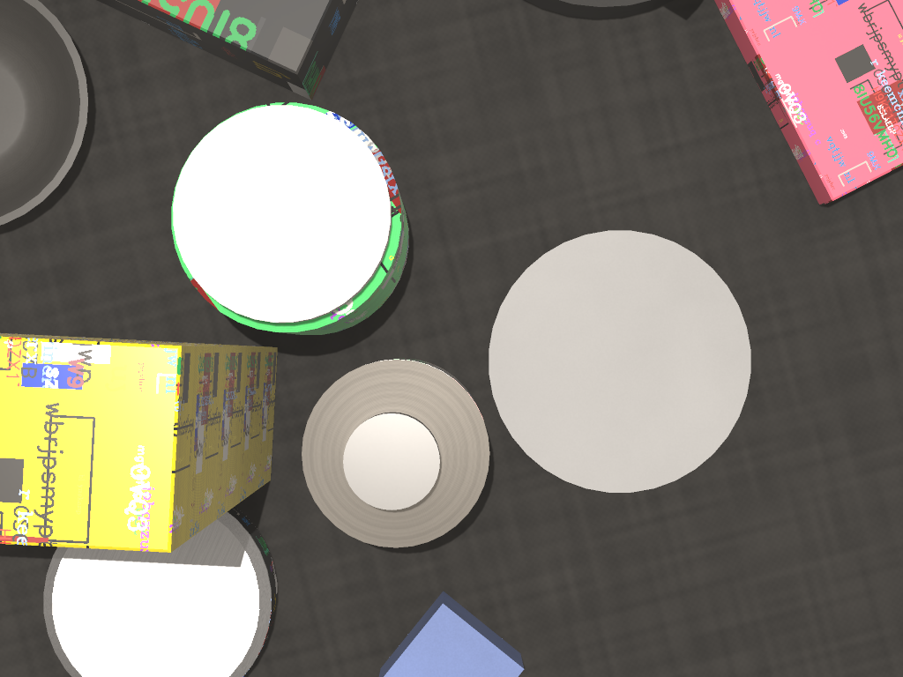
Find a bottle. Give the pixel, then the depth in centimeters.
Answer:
(396,452), 62.6 centimeters

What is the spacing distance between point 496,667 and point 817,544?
13.7 centimetres

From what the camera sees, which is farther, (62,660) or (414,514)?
(62,660)

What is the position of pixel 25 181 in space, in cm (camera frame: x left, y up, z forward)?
(16.3, 6.0, 77.3)

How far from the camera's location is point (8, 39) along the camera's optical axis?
77.8 centimetres

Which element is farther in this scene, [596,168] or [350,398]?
[596,168]

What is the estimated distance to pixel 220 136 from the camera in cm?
63.8

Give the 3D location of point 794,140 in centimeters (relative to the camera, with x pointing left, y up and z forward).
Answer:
(-13.1, 7.5, 77.0)

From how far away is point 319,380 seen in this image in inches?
30.89

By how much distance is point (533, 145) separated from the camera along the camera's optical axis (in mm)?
785

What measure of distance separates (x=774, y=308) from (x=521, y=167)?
0.112 m

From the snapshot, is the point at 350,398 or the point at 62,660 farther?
the point at 62,660

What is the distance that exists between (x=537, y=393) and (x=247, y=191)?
18.6 cm

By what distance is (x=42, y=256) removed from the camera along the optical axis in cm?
78.5

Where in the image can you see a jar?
[290,220]

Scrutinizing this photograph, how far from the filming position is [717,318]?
781 millimetres

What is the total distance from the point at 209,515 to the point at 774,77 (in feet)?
0.981

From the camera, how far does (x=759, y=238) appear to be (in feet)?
2.575

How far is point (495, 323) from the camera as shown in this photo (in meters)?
0.781
